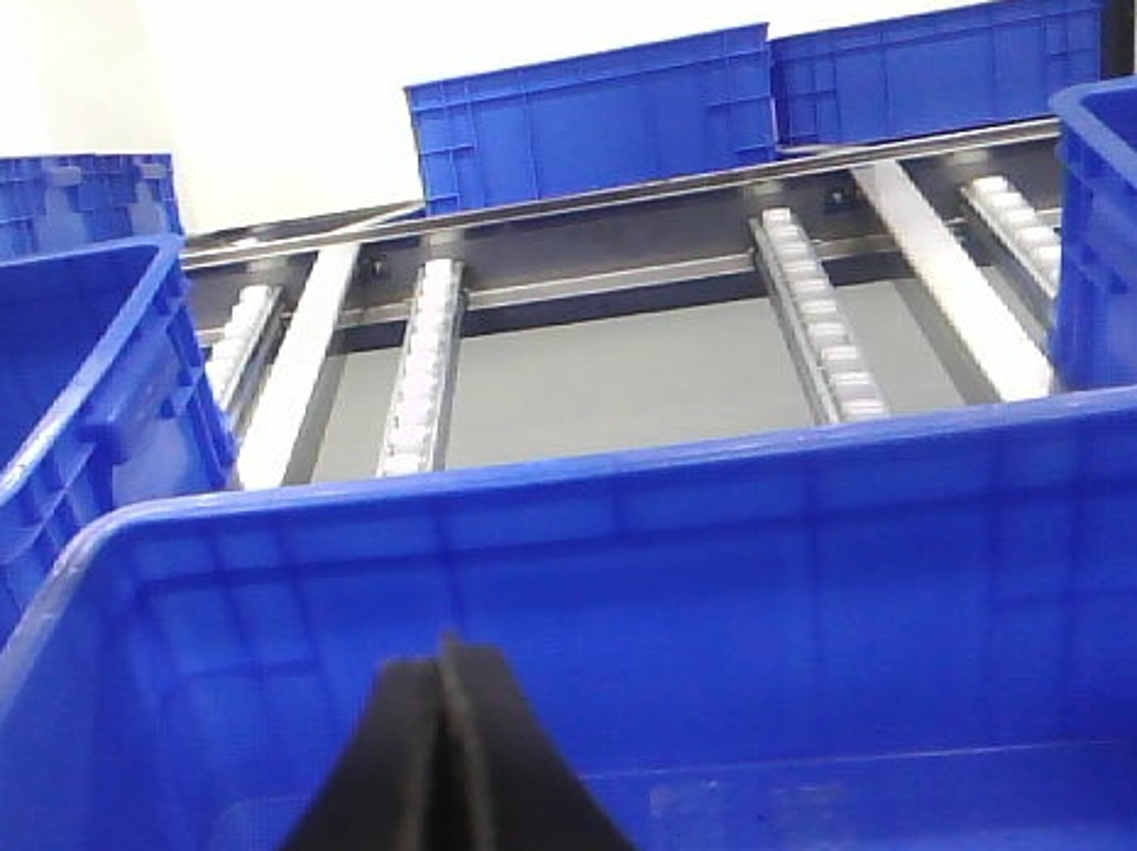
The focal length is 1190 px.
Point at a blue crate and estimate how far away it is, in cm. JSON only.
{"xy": [683, 106], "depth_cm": 131.9}
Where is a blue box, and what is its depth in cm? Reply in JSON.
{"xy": [967, 64], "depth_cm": 152.9}
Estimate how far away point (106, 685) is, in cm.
45.3
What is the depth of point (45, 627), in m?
0.423
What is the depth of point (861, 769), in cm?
48.9
